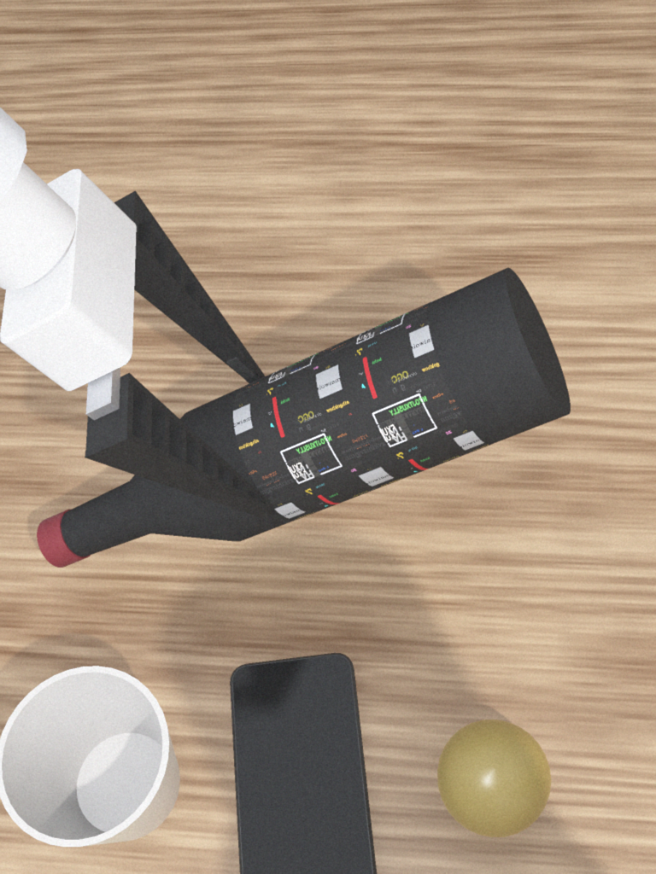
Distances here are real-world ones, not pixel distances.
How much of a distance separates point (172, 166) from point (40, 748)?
0.439 metres

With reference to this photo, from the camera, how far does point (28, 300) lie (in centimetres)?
41.7

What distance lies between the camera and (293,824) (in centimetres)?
55.1

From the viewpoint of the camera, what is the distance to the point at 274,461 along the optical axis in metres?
0.518

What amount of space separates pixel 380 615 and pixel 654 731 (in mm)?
160

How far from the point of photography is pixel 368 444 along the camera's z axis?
0.503 metres

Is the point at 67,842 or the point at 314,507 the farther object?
the point at 314,507

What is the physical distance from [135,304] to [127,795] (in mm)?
329

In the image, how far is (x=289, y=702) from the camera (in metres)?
0.581

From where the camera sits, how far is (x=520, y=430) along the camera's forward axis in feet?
1.644

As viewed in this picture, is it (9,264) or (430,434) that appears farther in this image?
(430,434)

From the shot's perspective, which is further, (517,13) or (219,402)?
(517,13)

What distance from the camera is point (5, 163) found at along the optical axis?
38.0 centimetres

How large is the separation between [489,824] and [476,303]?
0.821ft

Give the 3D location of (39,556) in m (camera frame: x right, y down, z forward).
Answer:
(-0.177, 0.073, 0.647)

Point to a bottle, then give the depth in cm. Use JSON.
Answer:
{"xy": [348, 421], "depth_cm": 50.2}

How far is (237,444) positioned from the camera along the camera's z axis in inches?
20.66

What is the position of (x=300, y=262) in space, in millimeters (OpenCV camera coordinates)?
(-19, -121, 734)
